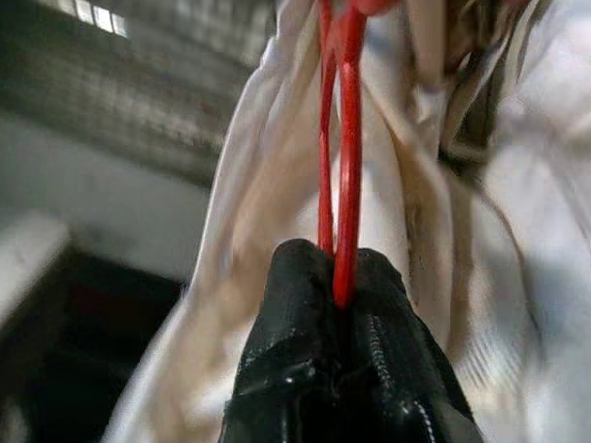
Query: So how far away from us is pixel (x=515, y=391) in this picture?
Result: about 5.9 inches
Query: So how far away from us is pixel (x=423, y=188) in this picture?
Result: about 7.2 inches
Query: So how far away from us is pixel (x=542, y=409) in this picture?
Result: about 5.5 inches
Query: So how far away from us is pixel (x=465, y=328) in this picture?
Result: about 6.8 inches
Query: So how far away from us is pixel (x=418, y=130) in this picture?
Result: about 7.0 inches
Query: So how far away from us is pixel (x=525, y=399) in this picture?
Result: about 5.7 inches
